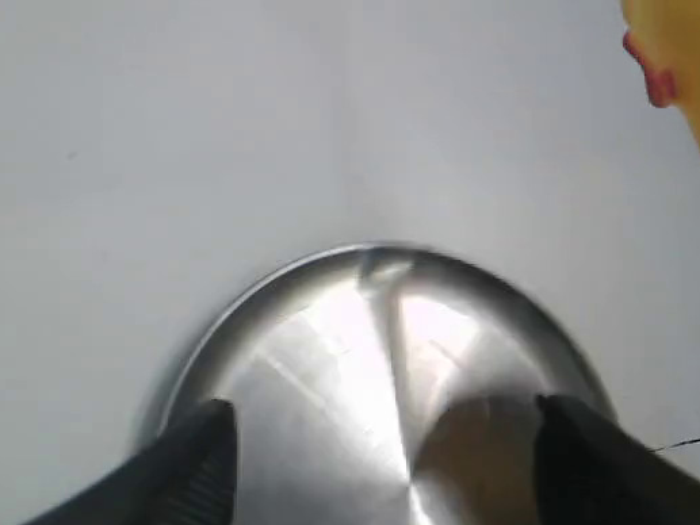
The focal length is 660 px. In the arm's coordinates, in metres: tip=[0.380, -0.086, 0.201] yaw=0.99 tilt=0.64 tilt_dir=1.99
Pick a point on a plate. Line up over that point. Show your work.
Plate: at (359, 352)
Where the gripper would land: (214, 429)
Error right in the picture ≈ 0.072 m
Error up in the picture ≈ 0.039 m
Picture right, in the arm's axes = (cos(yaw), sin(yaw)) = (cos(0.99), sin(0.99)) = (0.549, 0.836)
Picture up, in the arm's axes = (-sin(yaw), cos(yaw)) = (-0.836, 0.549)
Move = error right · picture right + error up · picture up = 0.072 · (0.549, 0.836) + 0.039 · (-0.836, 0.549) = (0.007, 0.082) m
Target = tip + move = (0.380, -0.086) + (0.007, 0.082) = (0.387, -0.004) m
Distance to move = √(0.007² + 0.082²) = 0.082 m
Lined up already (within 0.02 m)? 0.082 ≥ 0.02, so no
